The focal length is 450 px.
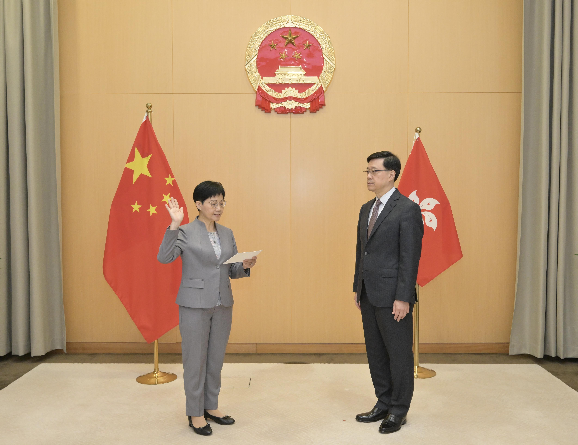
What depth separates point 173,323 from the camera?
3578 mm

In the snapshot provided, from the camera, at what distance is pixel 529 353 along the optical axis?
3.96m

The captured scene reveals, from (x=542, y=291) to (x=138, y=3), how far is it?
438 centimetres

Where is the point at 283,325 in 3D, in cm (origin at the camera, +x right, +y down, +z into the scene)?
(-6, 95, 414)

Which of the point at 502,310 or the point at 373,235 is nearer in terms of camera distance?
the point at 373,235

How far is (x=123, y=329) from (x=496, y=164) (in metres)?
3.74

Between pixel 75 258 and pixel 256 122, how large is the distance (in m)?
2.08

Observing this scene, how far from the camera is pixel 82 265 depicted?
4113mm

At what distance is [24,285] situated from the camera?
393 cm

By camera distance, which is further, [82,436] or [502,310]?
[502,310]

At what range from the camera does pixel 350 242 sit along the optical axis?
4.11m

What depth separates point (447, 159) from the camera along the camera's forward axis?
4.07m

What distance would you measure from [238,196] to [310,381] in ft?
5.66

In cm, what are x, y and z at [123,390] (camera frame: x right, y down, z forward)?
(-119, 122, 324)

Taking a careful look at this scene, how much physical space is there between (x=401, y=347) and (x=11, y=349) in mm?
3434

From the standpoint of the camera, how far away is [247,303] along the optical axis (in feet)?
13.6

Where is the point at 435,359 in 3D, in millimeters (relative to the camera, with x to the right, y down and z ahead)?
(1293, 1209, 3967)

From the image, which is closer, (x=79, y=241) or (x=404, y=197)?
(x=404, y=197)

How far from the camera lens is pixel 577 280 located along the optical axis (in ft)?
12.7

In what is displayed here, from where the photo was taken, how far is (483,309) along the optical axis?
13.5ft

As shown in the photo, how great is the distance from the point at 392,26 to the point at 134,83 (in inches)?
94.1
